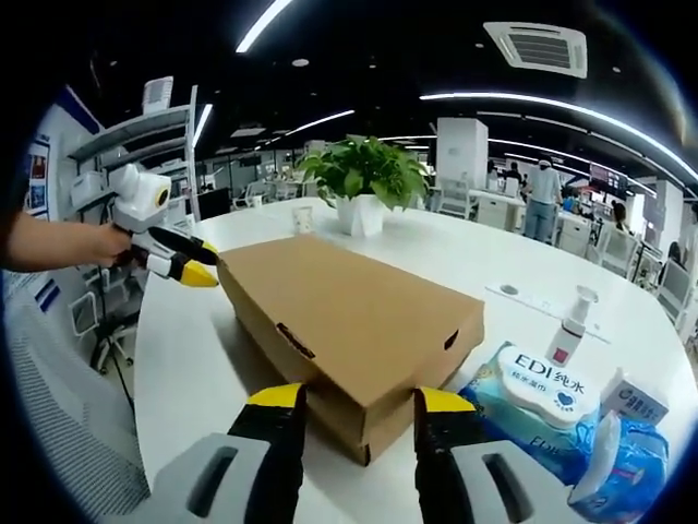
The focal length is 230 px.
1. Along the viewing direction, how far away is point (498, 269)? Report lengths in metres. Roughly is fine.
Estimated at 0.48 m.
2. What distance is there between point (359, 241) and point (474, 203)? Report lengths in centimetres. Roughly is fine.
It comes to 287 cm.
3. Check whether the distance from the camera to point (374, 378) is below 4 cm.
Nope.
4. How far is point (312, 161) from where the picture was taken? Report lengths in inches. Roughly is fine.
Somewhere near 23 in.
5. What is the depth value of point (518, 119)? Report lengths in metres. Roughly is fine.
It's 3.30 m away.
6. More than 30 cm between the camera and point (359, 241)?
Yep.
